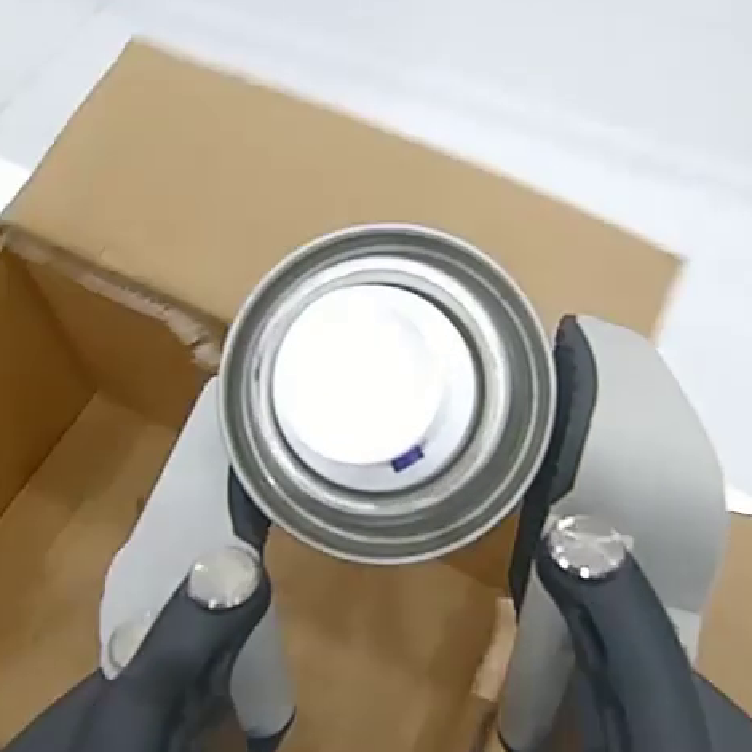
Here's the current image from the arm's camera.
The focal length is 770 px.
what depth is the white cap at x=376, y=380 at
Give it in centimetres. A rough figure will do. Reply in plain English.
The distance between the lens and the white cap at x=376, y=380 is 10 cm.
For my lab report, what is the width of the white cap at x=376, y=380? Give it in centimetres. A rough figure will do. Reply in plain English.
From the image, the width of the white cap at x=376, y=380 is estimated at 3 cm.
